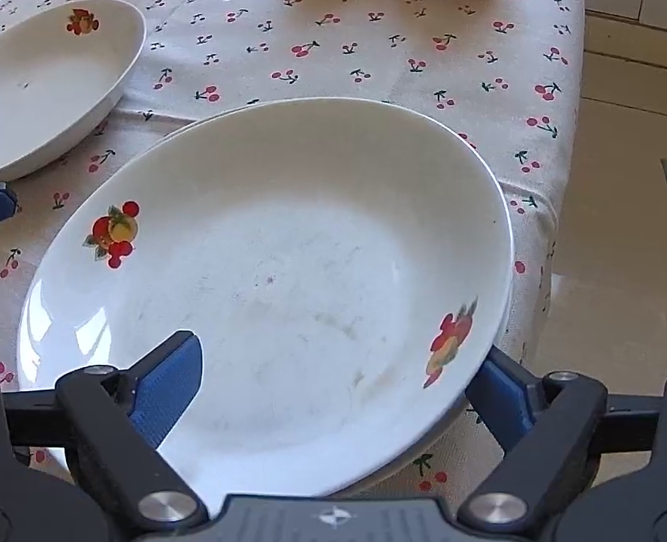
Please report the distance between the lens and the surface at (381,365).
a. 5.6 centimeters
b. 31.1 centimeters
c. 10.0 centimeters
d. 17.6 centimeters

d

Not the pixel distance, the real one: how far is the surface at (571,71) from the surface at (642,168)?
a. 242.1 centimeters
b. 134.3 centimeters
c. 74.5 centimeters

c

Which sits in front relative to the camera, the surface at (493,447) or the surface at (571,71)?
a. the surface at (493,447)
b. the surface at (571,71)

a

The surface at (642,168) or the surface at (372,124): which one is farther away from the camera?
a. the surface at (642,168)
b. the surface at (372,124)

a

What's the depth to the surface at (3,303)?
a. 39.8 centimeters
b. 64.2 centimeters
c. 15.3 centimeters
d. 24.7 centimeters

d

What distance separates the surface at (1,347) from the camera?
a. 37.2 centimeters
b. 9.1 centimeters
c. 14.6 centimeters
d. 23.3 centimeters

d

